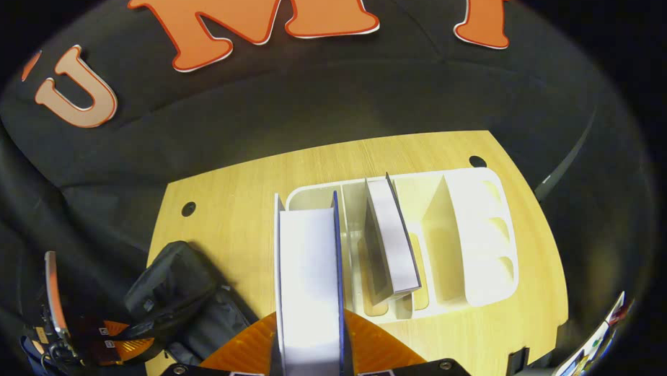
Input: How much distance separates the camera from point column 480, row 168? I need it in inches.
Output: Point column 480, row 168 sits about 12.6 inches away.
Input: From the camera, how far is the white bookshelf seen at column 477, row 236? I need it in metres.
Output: 0.287 metres from the camera.
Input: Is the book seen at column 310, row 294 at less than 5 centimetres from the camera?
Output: No
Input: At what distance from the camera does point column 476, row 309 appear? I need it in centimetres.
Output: It's roughly 33.2 centimetres from the lens.
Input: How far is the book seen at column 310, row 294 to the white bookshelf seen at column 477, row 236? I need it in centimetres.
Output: Best guess: 28.8 centimetres.
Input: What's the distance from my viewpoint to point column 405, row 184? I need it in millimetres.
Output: That's 349 millimetres.
